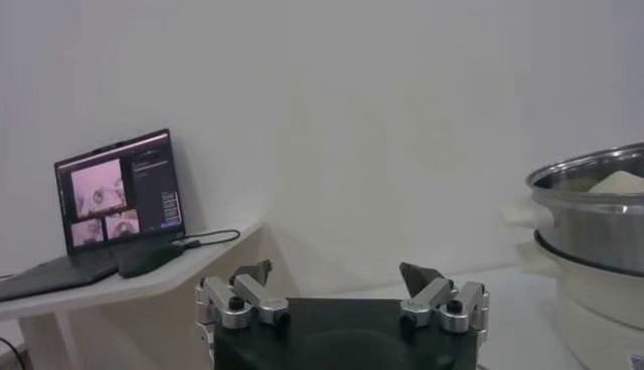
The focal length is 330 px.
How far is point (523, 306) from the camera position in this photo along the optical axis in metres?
0.525

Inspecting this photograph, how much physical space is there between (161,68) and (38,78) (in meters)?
0.384

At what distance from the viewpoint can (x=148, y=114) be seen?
32.29 inches

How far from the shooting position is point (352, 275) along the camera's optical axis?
74.2 cm

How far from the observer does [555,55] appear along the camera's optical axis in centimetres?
60.7

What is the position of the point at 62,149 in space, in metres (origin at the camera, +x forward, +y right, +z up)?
(0.890, -0.708, 0.100)

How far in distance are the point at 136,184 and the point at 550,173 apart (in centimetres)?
84.7

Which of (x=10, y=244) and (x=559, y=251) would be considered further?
(x=10, y=244)

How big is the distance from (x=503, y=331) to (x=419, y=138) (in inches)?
14.77

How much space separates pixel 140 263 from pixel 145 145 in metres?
0.380

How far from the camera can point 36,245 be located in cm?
94.6

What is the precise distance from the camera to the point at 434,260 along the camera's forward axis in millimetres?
699

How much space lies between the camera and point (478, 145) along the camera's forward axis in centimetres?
65.6

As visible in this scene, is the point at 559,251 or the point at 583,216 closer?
the point at 583,216

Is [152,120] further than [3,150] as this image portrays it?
No

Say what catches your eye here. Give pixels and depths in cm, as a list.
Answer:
- steamer (593,217): 31.0 cm
- laptop (119,190): 81.6 cm

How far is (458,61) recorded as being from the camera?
0.646 meters

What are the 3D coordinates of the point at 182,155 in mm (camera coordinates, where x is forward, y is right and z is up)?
(810, -346, 76)
